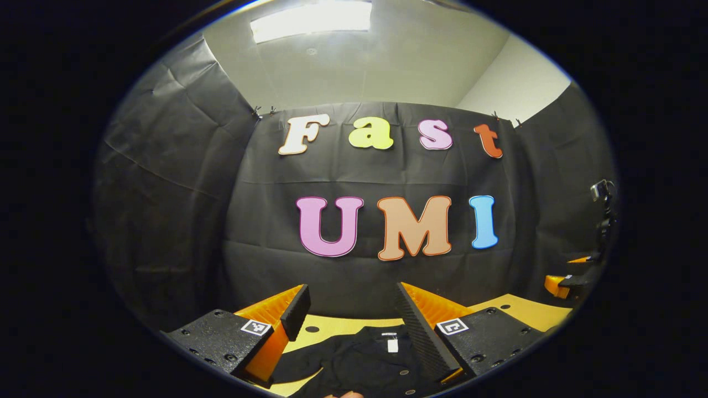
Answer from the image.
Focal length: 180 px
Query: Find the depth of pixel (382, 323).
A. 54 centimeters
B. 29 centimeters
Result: A. 54 centimeters
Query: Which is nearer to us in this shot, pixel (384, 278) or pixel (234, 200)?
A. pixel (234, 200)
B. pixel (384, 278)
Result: B. pixel (384, 278)
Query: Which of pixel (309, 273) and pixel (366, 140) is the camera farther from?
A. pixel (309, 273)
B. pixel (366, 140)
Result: B. pixel (366, 140)
